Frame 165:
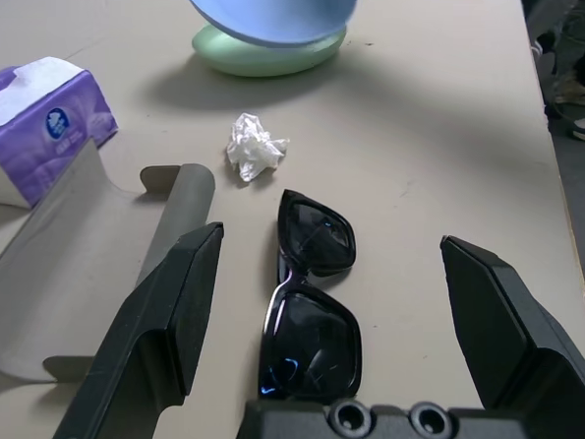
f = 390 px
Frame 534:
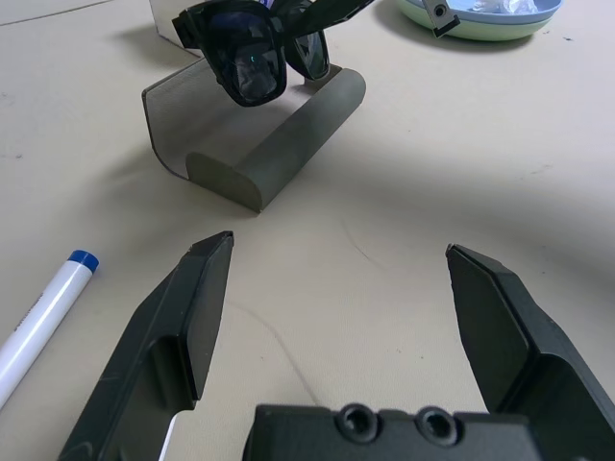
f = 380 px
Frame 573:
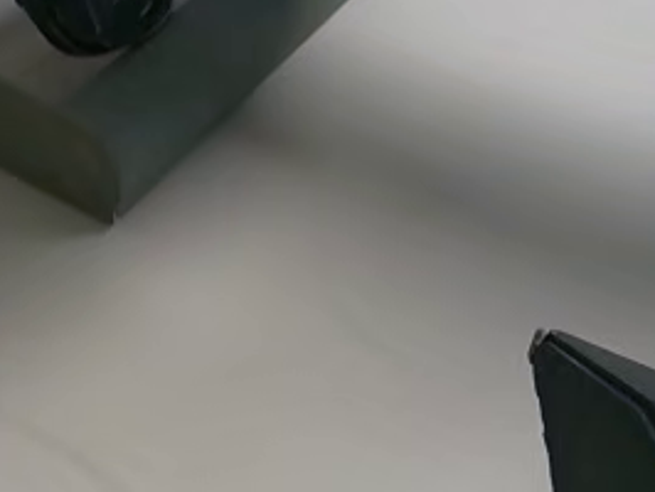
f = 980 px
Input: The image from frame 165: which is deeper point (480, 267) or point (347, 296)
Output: point (347, 296)
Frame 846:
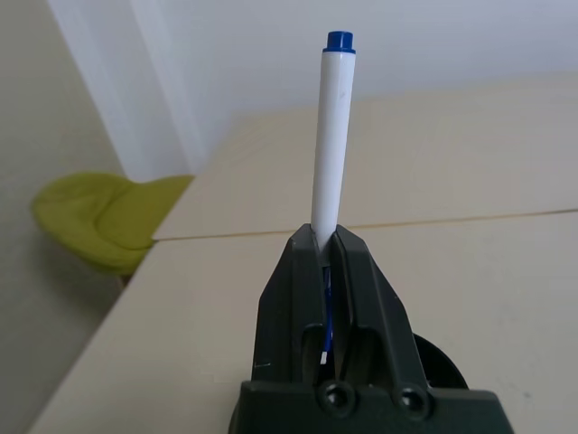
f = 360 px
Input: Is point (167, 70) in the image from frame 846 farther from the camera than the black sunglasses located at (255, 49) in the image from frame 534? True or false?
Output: true
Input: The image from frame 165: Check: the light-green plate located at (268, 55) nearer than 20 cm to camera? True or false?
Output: false
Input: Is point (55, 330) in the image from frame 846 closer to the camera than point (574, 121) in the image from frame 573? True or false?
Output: false
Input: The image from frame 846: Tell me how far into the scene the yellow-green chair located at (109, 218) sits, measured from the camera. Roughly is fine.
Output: 74 cm
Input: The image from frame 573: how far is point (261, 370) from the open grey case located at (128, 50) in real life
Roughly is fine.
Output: 9 cm
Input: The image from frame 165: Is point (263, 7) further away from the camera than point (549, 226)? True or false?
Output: true
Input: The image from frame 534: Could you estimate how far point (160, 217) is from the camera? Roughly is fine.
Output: 23 cm
